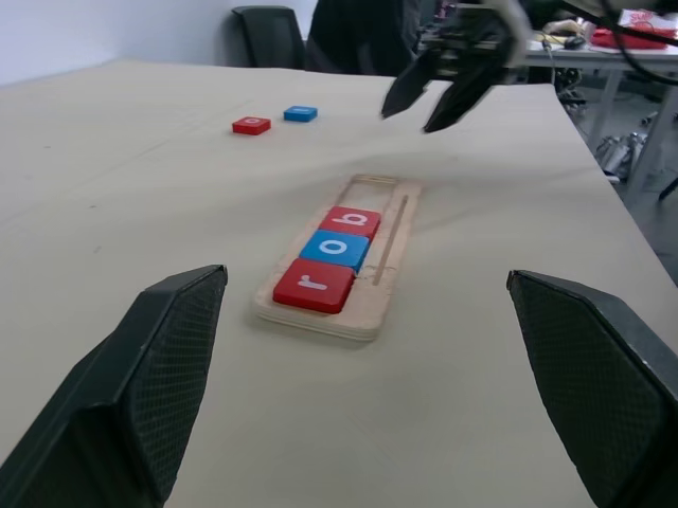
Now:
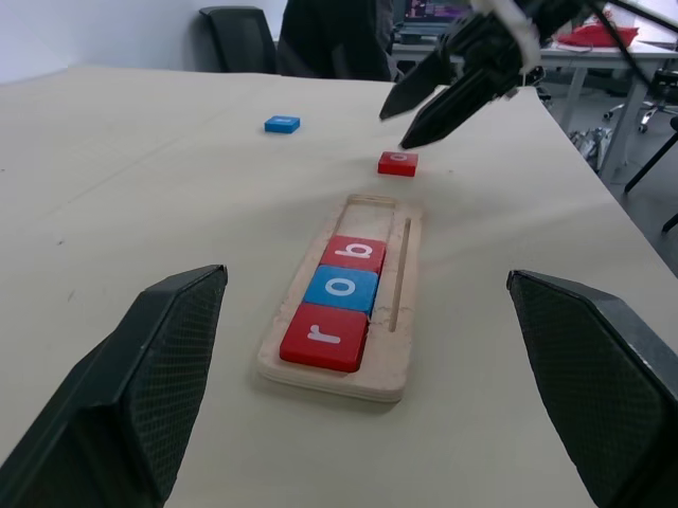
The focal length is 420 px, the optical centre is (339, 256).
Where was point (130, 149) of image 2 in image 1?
[159, 132]
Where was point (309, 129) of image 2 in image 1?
[326, 118]
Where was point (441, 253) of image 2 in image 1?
[434, 227]
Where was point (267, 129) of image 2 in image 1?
[286, 118]
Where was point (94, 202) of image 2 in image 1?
[123, 175]
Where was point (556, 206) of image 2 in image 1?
[553, 191]
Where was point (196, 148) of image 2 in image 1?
[218, 132]
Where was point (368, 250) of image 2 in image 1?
[363, 219]
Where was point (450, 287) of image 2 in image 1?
[438, 255]
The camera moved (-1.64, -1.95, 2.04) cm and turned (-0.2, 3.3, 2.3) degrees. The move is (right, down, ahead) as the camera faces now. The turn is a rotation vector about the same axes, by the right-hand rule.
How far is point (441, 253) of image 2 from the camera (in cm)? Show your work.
Match in image 1: (434, 227)
Lens distortion: small
With the camera's turn undone = (434, 227) rotated by (0.2, -3.3, -2.3) degrees = (408, 223)
Parallax in x = 408 − 441 = -33 px
Pixels from centre = 408 − 339 = 69 px
Depth = (focal length × move right − pixels from centre × move ahead) ÷ parallax = (420 × (-1.64) − 69 × 2.04) ÷ (-33) = (-688.8 − 140.76) ÷ (-33) = -829.56 ÷ (-33) = 25.1 cm
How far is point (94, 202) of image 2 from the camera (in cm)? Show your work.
Match in image 1: (123, 175)
Lens distortion: small
With the camera's turn undone = (123, 175) rotated by (0.2, -3.3, -2.3) degrees = (88, 180)
Parallax in y = 180 − 202 = -22 px
Pixels from centre = 180 − 256 = -76 px
Depth = (focal length × move down − pixels from centre × move ahead) ÷ parallax = (420 × (-1.95) − (-76) × 2.04) ÷ (-22) = (-819 − (-155.04)) ÷ (-22) = -663.96 ÷ (-22) = 30.2 cm
